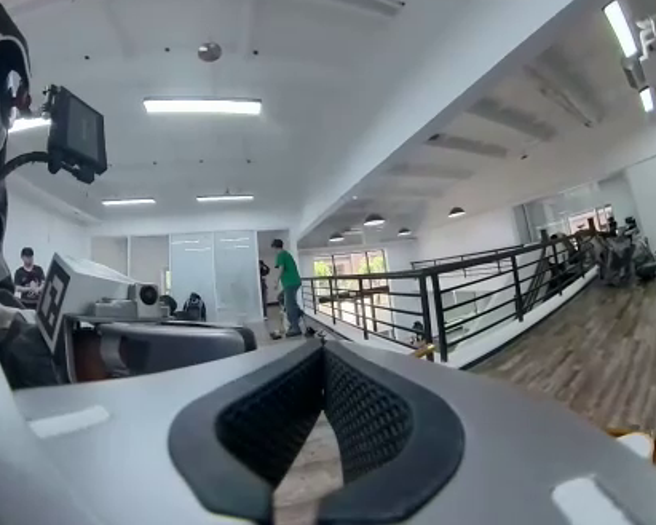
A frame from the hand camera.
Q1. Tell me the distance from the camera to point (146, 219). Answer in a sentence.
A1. As far as I can tell, point (146, 219) is 499 cm from the camera.

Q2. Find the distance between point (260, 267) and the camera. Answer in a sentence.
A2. Looking through the camera, point (260, 267) is about 607 cm away.

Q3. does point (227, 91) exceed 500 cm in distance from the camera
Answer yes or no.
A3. no

